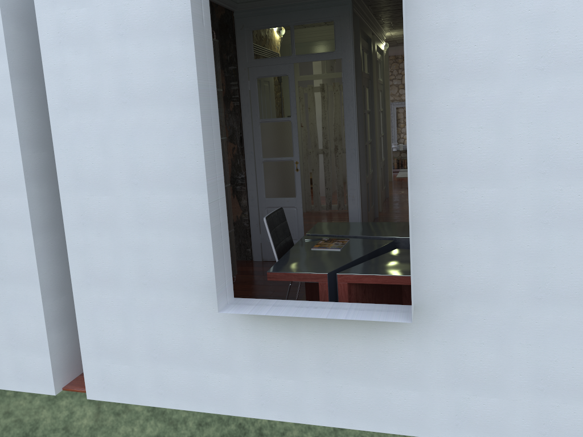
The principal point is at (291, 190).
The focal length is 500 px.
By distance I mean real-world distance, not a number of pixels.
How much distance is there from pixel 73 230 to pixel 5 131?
71cm

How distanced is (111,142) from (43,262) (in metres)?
0.95

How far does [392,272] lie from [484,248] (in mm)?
805

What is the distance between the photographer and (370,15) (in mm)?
7064

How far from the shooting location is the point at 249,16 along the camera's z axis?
5389mm

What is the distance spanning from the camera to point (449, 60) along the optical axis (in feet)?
7.33

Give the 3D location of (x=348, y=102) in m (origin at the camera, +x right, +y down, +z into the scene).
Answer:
(0.59, -0.91, 5.23)

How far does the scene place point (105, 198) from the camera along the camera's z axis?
2.85 meters

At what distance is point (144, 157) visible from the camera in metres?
2.74

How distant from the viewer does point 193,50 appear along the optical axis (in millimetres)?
2559

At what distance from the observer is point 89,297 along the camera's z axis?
118 inches

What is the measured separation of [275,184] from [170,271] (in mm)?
2911

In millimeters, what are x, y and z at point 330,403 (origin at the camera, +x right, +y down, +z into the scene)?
(206, 1125, 2663)

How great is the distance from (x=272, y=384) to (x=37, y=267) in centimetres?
159

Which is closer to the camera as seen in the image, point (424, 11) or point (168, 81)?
point (424, 11)

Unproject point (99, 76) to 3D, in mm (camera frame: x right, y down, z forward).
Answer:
(-1041, -617, 2732)

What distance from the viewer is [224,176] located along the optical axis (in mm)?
4203

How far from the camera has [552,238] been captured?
2.24 metres

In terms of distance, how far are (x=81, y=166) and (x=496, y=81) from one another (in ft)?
7.26

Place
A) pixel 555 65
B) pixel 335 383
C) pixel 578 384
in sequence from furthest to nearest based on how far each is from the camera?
pixel 335 383
pixel 578 384
pixel 555 65

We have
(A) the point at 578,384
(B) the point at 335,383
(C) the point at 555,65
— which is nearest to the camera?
(C) the point at 555,65

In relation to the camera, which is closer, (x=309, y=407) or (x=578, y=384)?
(x=578, y=384)
